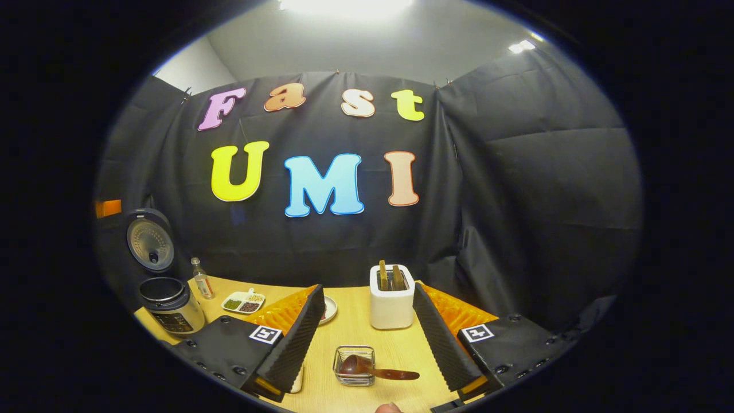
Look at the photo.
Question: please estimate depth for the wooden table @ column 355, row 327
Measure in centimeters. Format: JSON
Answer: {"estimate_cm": 43.6}

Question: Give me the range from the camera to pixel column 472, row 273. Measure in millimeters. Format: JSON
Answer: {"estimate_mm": 754}

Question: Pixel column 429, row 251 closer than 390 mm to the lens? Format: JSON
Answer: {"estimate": false}

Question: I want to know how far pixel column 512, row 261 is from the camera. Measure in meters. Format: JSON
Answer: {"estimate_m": 0.571}

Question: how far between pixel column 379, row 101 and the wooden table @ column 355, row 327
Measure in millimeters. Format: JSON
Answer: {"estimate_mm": 1249}

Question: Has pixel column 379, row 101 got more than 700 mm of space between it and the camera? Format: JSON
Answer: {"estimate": true}

